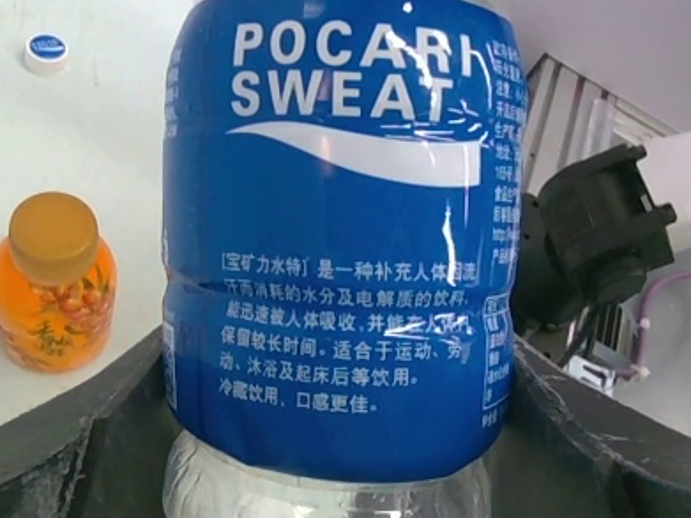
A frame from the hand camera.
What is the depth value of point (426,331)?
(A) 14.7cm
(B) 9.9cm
B
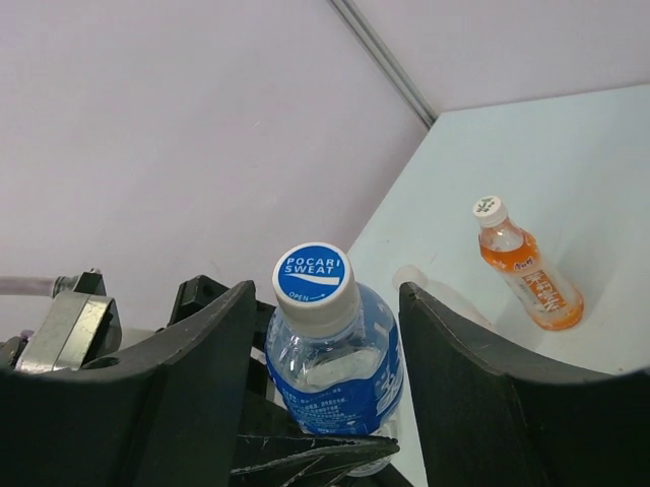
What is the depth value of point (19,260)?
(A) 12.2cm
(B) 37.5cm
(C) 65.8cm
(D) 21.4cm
C
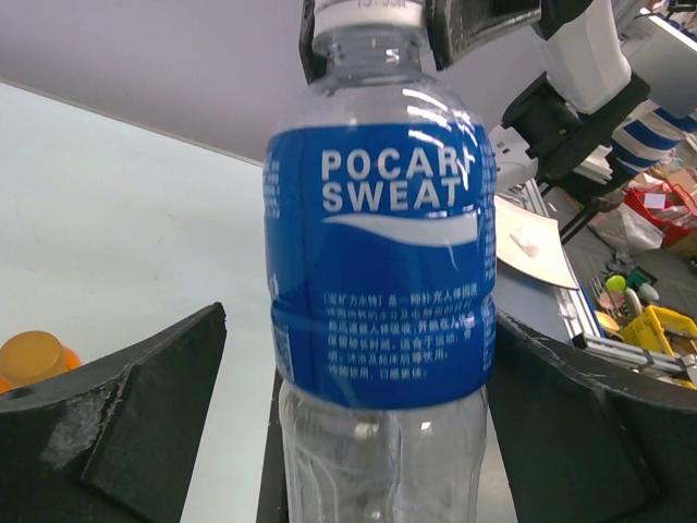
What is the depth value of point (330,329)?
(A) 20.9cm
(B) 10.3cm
B
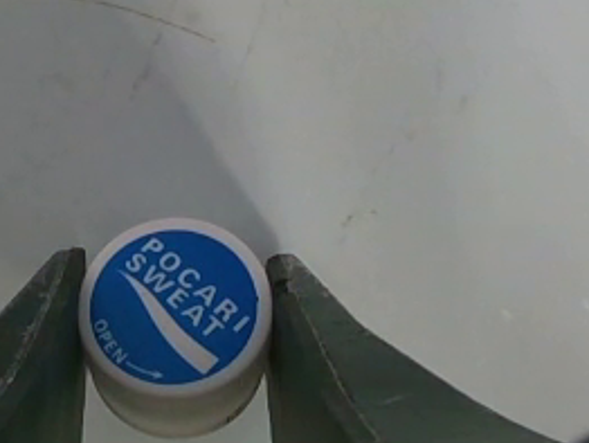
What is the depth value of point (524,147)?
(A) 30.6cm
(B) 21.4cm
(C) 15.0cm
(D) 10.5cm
C
